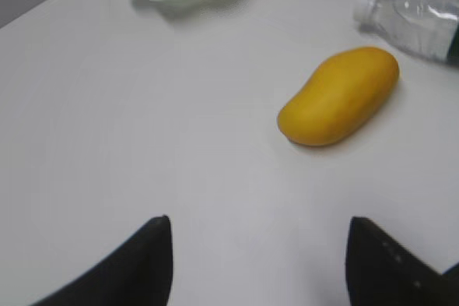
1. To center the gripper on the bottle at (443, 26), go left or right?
Right
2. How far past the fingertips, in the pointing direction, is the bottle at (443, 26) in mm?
251mm
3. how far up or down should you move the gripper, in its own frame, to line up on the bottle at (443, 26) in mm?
Up by 46mm
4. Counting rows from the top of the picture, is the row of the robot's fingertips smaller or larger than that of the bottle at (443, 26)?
Larger
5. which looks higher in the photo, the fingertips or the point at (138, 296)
The fingertips
